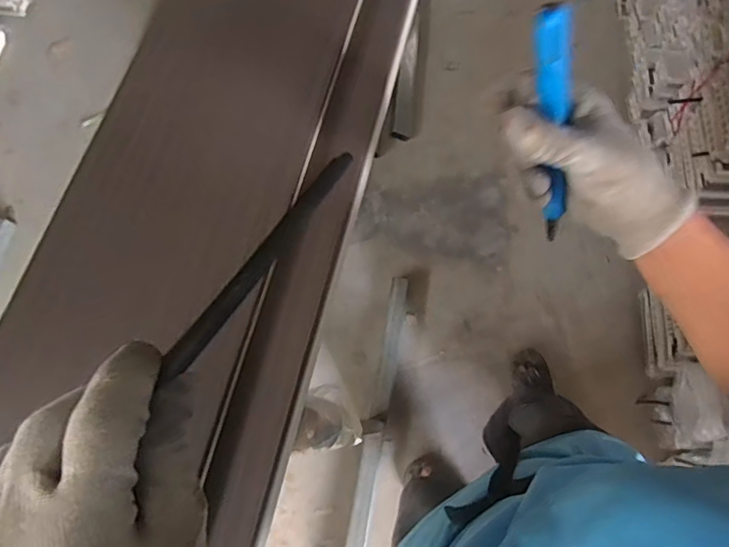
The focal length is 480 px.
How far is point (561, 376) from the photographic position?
51.98 inches

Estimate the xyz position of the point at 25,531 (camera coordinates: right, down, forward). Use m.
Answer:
(-0.108, 0.084, 0.181)

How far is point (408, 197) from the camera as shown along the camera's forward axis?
1498mm

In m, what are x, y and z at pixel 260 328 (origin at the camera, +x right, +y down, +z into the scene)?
(-0.072, 0.040, 0.379)

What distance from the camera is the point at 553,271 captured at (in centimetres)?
133.8

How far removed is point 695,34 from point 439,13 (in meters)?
0.849

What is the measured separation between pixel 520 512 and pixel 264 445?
0.592 feet

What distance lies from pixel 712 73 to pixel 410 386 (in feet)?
3.644

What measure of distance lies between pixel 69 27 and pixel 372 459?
179.1 cm

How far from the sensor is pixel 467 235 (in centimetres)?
145.8

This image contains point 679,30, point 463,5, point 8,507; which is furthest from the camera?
point 463,5

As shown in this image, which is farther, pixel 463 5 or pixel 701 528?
pixel 463 5

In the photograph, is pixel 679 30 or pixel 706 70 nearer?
pixel 706 70

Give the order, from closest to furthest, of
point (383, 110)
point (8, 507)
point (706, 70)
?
point (8, 507) → point (383, 110) → point (706, 70)

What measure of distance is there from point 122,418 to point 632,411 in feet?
4.433

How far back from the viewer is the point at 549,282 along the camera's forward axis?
1.347 m

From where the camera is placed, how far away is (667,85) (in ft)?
4.161

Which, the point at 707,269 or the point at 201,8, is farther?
the point at 201,8

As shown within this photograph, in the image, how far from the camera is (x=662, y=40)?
138.2 cm

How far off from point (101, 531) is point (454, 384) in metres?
1.200

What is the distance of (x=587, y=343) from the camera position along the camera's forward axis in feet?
4.250

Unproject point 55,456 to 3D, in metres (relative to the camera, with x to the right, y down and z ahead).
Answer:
(-0.105, 0.063, 0.191)

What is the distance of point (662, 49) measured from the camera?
1.361 metres
